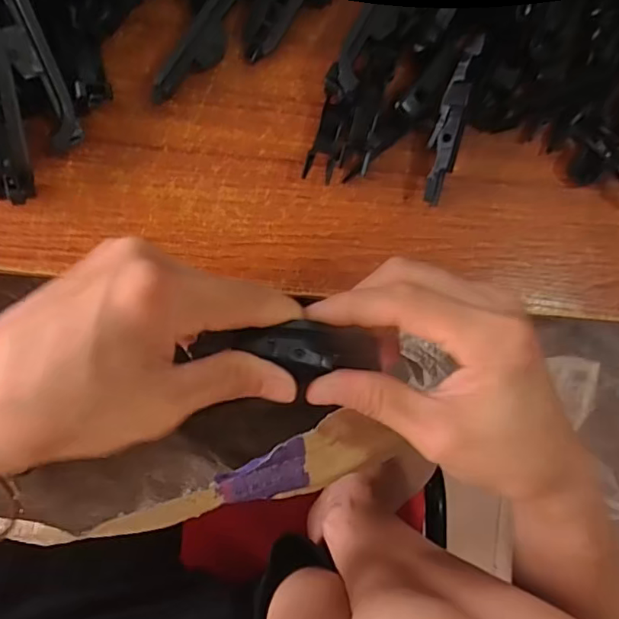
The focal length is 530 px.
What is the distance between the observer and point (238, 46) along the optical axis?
0.252 m

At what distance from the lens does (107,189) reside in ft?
0.814

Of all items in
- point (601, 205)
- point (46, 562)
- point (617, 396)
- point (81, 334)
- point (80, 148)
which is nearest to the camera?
point (81, 334)

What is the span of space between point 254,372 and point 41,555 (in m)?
0.248

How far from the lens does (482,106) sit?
259 mm

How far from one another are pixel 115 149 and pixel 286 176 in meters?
0.081

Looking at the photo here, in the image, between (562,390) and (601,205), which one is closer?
(601,205)

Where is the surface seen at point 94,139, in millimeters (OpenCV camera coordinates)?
(-100, -80, 248)

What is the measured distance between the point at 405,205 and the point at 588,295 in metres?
0.106

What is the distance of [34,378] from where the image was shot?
158mm

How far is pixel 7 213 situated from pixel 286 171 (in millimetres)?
130

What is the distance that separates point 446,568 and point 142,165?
0.249m

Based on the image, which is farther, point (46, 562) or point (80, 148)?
point (46, 562)

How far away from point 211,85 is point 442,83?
11.0 centimetres

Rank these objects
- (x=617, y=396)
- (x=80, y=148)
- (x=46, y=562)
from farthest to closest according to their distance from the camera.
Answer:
(x=617, y=396)
(x=46, y=562)
(x=80, y=148)

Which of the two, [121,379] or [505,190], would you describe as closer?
[121,379]

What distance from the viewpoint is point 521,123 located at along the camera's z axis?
0.871 ft

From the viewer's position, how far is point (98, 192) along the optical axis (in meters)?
0.248

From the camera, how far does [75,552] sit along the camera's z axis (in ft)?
1.160

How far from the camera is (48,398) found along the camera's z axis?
6.19 inches

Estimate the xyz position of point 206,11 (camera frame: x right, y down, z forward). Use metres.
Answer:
(-0.046, -0.132, 0.234)

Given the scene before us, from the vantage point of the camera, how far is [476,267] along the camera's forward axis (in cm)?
26.7

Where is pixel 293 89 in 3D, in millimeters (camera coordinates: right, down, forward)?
(-8, -106, 256)
